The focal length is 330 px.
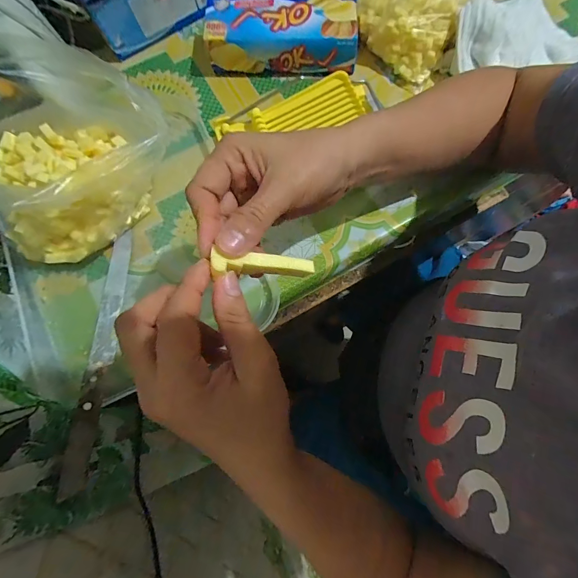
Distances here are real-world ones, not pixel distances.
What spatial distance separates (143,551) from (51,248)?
0.310 meters

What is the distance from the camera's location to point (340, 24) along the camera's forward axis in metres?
0.381

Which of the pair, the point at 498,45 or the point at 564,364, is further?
the point at 498,45

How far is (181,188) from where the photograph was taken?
397mm

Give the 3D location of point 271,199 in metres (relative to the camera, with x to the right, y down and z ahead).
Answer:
(-0.009, -0.053, 0.200)

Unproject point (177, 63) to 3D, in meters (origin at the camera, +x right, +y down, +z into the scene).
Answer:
(-0.139, -0.290, 0.451)

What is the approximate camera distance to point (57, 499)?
26.7 cm

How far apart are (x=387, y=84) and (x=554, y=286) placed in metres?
0.339

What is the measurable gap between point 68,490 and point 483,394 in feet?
1.075

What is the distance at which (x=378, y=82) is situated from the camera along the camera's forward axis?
16.22 inches

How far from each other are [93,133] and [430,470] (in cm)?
44.4

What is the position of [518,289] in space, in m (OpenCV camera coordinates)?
(0.166, 0.001, 0.218)

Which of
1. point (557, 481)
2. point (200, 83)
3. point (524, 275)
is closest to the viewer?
point (557, 481)

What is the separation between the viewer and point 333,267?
35.3 centimetres

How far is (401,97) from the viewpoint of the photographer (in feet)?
1.348

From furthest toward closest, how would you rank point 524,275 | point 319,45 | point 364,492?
1. point 319,45
2. point 364,492
3. point 524,275

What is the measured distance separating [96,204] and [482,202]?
45.0 centimetres

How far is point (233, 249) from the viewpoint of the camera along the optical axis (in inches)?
7.69

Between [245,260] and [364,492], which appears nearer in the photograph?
[245,260]

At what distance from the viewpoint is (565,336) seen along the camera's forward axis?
17.4cm

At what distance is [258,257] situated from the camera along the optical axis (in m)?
0.206

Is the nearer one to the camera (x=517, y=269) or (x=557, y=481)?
(x=557, y=481)

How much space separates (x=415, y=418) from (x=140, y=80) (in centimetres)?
50.9
